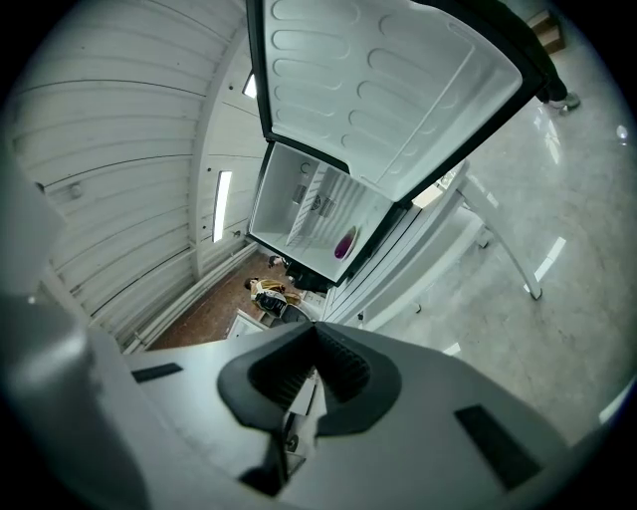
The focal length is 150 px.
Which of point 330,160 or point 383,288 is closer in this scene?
point 330,160

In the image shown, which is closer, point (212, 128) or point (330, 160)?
point (330, 160)

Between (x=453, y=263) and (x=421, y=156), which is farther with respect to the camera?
(x=453, y=263)

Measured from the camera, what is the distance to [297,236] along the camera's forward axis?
72.5 centimetres

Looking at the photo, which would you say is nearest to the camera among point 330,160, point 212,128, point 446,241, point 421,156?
point 421,156

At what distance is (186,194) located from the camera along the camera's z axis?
1.624 meters

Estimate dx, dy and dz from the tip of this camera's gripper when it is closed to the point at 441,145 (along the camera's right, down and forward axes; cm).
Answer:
(21.7, -23.5, 7.4)

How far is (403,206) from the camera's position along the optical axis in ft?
1.325

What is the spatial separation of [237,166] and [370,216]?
273.7 cm

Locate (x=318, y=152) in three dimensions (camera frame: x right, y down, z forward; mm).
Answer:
(0, -260, 351)

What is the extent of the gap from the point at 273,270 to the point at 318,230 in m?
3.267

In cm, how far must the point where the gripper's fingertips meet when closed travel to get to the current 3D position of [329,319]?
54.7

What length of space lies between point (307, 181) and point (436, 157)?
1.790 feet

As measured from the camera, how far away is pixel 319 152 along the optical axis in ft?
1.144

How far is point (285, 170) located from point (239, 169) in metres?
2.535

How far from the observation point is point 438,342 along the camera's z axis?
0.728 meters

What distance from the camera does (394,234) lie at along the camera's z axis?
42.7 centimetres

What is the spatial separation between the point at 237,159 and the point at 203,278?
2350 mm

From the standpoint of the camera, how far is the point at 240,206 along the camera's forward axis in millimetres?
3040

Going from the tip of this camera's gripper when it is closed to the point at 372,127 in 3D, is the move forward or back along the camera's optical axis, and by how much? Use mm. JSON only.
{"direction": "forward", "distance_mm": 128}

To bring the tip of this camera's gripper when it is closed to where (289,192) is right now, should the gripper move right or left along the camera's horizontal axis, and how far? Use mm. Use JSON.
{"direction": "left", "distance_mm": 127}

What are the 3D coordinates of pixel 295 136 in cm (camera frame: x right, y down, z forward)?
(-6.0, -30.0, 33.3)

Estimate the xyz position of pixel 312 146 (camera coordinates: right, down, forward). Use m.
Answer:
(-0.016, -0.271, 0.340)

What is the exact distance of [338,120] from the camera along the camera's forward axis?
253 millimetres

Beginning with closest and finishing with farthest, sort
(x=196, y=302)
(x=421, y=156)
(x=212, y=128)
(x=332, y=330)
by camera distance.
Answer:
(x=332, y=330)
(x=421, y=156)
(x=212, y=128)
(x=196, y=302)

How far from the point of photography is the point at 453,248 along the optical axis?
39.7 cm

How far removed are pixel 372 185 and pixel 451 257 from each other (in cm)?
36.5
